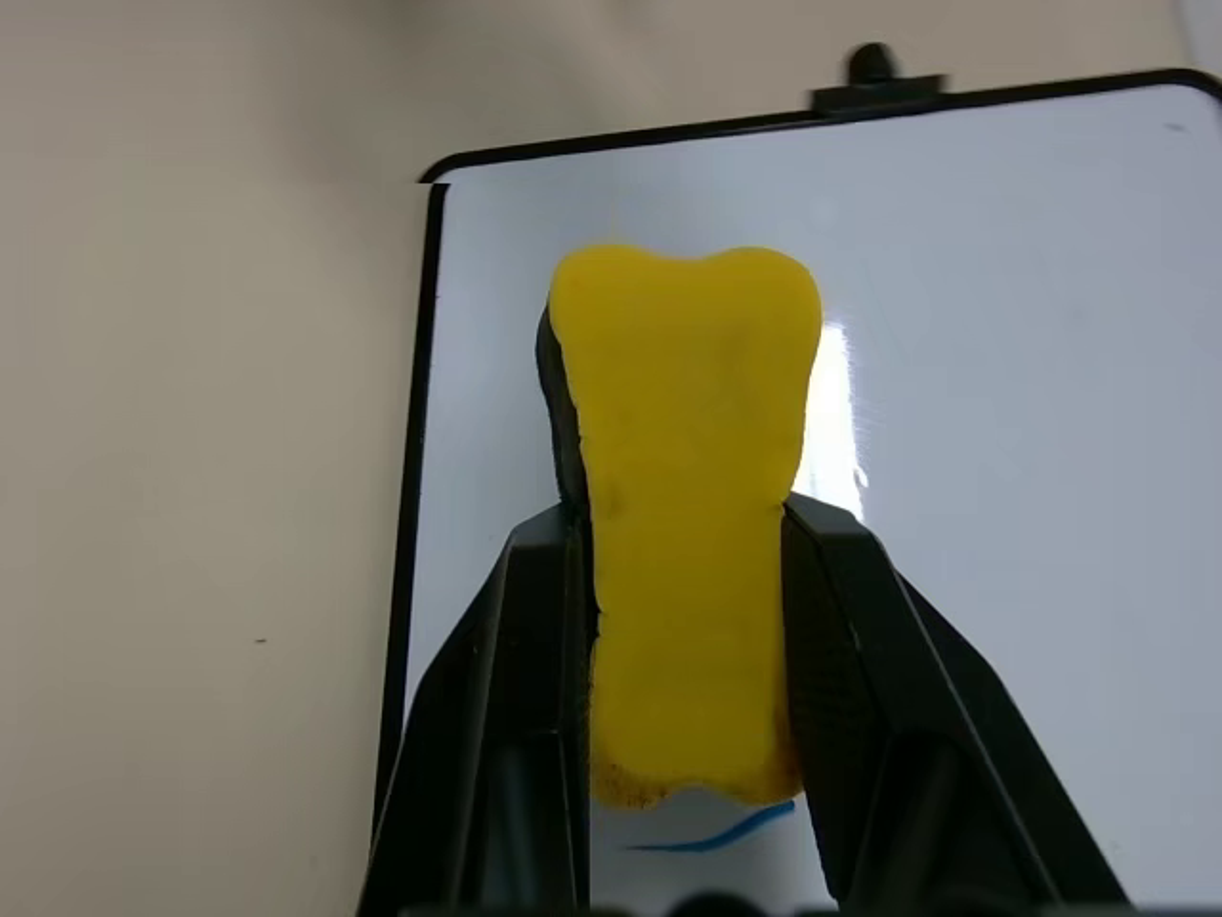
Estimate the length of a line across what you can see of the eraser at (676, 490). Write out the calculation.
Actual size: about 6.5 cm
Edges: (669, 795), (683, 258)
Size in the image = sqrt((683 - 669)^2 + (795 - 258)^2) = 537 px
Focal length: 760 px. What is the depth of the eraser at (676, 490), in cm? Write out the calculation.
Distance from the camera = focal length * actual size / size in the image = 760 * 6.5 / 537 = 9.2 cm
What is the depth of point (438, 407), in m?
0.17
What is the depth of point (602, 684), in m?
0.09
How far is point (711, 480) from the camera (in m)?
0.09
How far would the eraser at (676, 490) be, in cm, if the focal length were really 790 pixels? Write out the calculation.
Distance from the camera = focal length * actual size / size in the image = 790 * 6.5 / 537 = 9.6 cm
